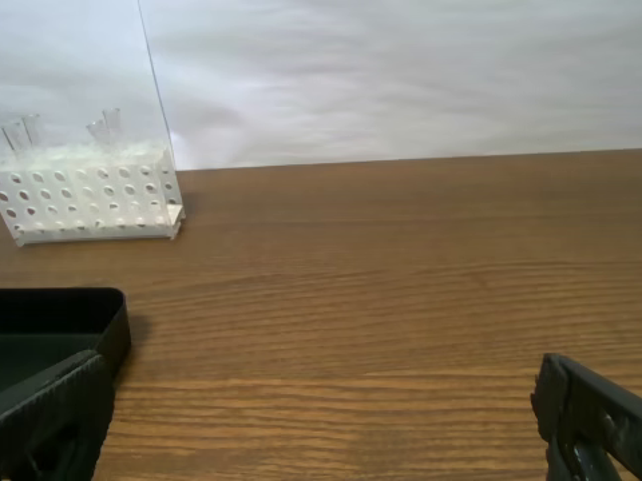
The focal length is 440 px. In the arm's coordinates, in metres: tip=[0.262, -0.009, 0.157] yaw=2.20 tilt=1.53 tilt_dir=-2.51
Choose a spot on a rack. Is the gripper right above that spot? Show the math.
Rack: pixel (84, 194)
Where the gripper would land: below the picture
Offset right in the picture ≈ -0.255 m
Offset up in the picture ≈ 0.335 m
Picture right, in the arm's axes = (cos(yaw), sin(yaw)) = (cos(2.20), sin(2.20)) = (-0.589, 0.808)
Picture up, in the arm's axes = (-sin(yaw), cos(yaw)) = (-0.808, -0.589)
Move = offset right × picture right + offset up × picture up = -0.255 × (-0.589, 0.808) + 0.335 × (-0.808, -0.589) = (-0.120, -0.403) m
Goal = tip + move = (0.262, -0.009) + (-0.120, -0.403) = (0.142, -0.412) m
Distance to move = √((-0.120)² + (-0.403)²) = 0.420 m
Lined up (within 0.02 m)? 0.420 ≥ 0.02, so no
